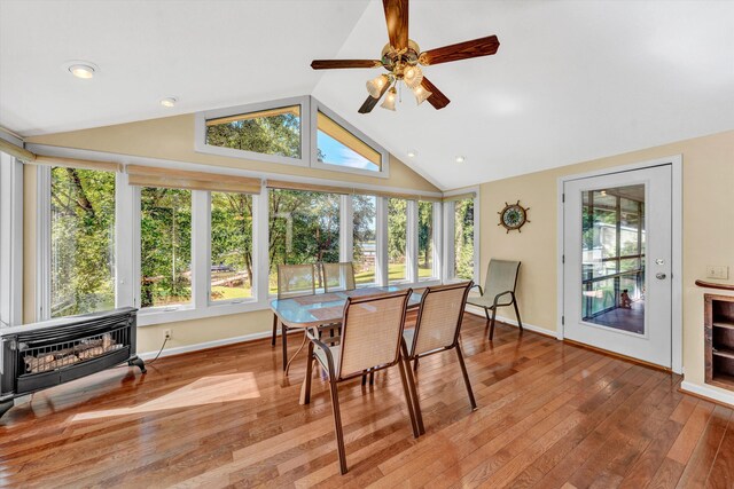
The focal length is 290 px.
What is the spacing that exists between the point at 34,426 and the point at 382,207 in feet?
13.2

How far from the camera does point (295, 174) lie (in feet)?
12.4

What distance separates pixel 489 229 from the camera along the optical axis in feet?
14.8

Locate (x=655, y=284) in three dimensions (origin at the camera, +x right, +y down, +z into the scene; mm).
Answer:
(2821, 393, 2836)

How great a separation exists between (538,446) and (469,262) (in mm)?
3415

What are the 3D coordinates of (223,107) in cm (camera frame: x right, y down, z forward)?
(-158, -151, 318)

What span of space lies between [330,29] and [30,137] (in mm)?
2754

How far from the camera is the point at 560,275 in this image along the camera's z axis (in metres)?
3.61

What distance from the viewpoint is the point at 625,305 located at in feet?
10.2

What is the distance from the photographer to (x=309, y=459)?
165cm

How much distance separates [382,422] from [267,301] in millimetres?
2192

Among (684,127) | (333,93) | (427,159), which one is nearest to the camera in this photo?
(684,127)

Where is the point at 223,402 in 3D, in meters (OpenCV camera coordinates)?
(-1.11, 1.22, 2.23)

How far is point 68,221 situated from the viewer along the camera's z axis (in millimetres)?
2695

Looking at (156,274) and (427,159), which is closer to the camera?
(156,274)

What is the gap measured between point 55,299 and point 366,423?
9.83ft

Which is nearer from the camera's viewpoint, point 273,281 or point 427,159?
point 273,281

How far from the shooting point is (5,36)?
1.49 metres

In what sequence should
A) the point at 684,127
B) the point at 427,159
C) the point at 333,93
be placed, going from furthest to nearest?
1. the point at 427,159
2. the point at 333,93
3. the point at 684,127

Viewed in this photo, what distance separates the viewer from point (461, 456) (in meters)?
1.68

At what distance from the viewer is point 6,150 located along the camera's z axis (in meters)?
2.18

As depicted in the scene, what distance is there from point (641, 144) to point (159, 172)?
15.9ft

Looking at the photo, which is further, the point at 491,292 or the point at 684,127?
the point at 491,292
